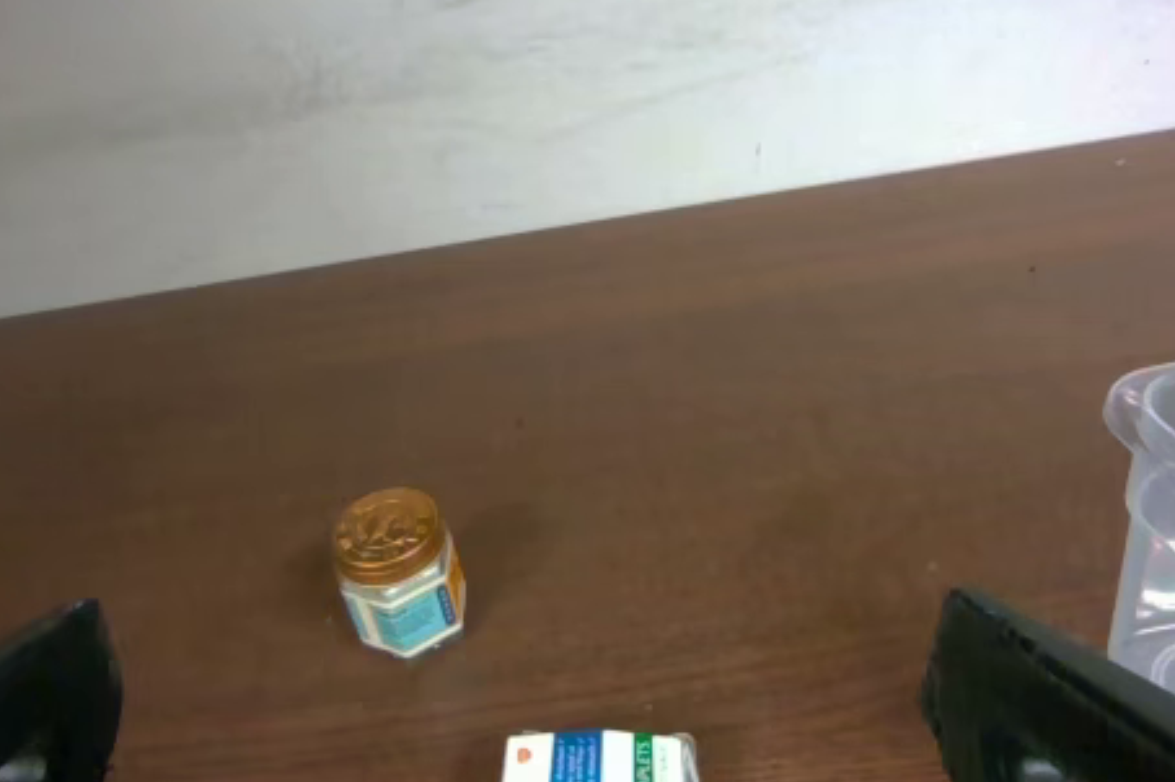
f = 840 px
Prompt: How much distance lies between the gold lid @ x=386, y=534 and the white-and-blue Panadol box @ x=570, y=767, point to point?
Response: 9.9 cm

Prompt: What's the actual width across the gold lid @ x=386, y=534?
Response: 3.8 cm

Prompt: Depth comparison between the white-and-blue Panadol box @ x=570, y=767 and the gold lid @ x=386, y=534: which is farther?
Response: the gold lid

